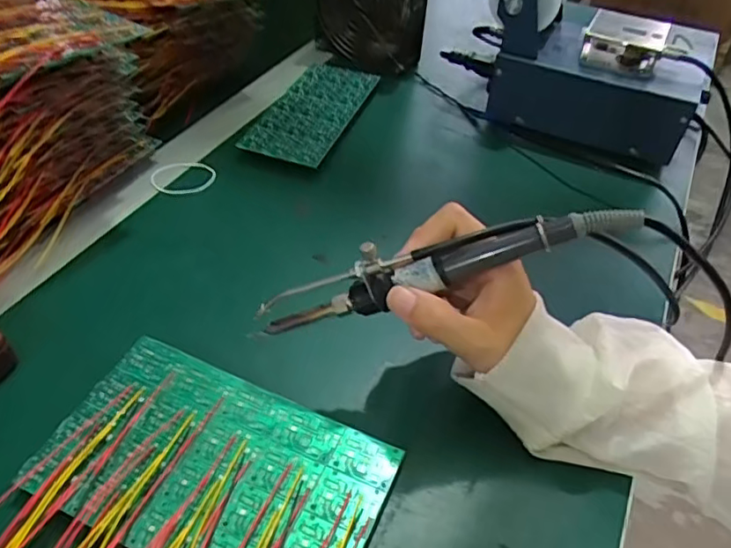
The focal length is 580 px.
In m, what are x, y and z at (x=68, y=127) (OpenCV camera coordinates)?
(-0.212, -0.104, 0.412)

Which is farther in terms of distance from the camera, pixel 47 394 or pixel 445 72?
pixel 445 72

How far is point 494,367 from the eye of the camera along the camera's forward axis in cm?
29.9

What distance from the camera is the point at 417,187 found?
519 millimetres

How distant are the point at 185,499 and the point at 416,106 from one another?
1.472 feet

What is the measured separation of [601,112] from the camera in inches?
20.39

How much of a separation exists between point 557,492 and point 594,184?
290mm

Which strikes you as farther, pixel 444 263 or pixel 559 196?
pixel 559 196

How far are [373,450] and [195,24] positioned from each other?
1.336 ft

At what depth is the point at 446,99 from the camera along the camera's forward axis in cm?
59.9

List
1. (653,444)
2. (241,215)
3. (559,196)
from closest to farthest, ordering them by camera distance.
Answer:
(653,444)
(241,215)
(559,196)

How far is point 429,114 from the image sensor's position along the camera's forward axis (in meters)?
0.593

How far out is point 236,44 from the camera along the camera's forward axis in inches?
22.99

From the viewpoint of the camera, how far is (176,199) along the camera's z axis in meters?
0.471

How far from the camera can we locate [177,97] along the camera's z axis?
55.4cm

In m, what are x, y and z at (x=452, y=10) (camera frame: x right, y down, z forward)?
(0.121, -0.369, 0.810)

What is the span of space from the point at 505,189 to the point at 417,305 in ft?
0.892

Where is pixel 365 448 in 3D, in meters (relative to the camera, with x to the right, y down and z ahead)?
(0.000, 0.095, 0.315)

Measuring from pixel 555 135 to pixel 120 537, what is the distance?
479 millimetres

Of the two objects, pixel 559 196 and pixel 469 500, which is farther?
pixel 559 196

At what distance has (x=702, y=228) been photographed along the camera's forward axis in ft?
5.086

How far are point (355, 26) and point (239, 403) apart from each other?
0.455 metres

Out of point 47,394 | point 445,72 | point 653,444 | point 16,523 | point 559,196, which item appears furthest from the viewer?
point 445,72
